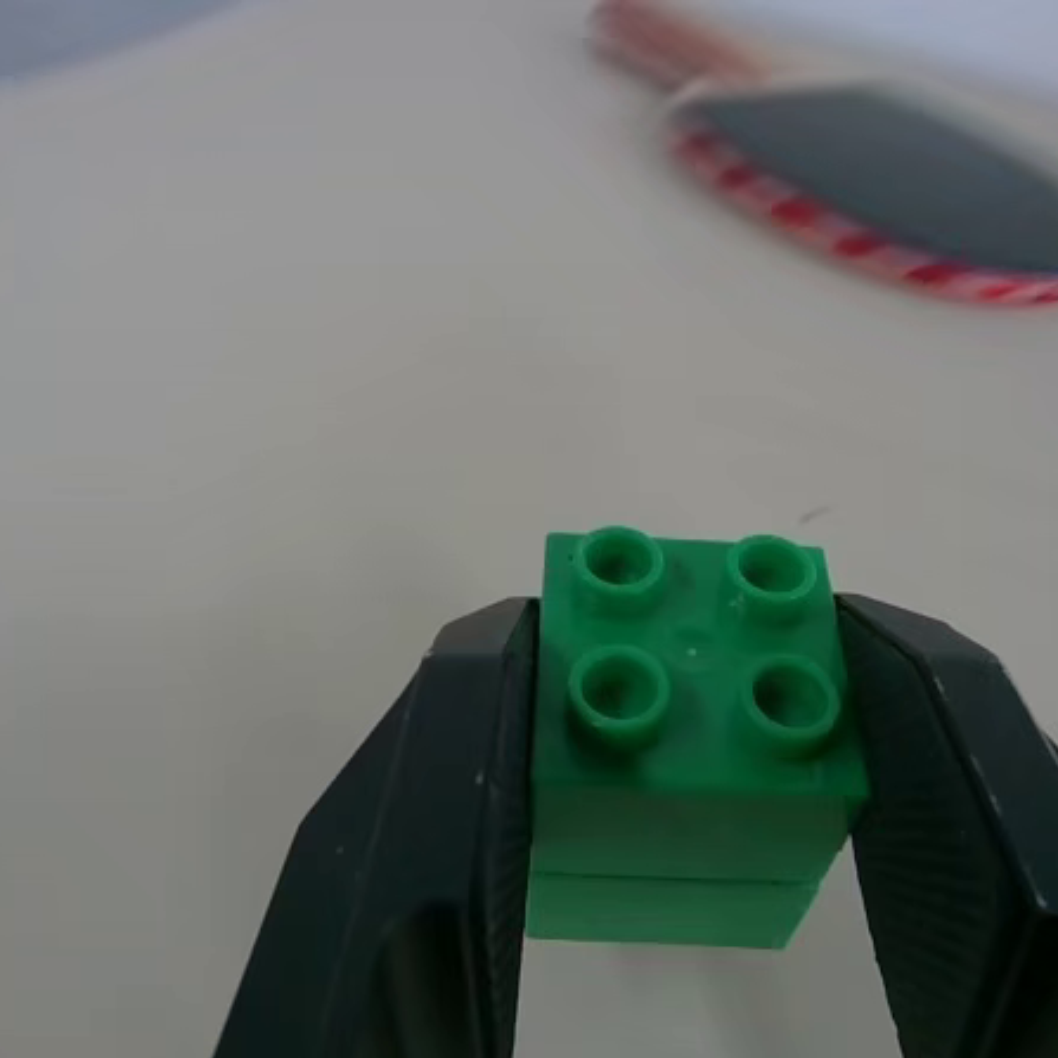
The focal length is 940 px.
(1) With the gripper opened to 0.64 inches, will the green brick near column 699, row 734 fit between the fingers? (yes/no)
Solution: No.
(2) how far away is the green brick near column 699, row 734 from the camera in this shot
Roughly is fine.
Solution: Roughly 3 inches.
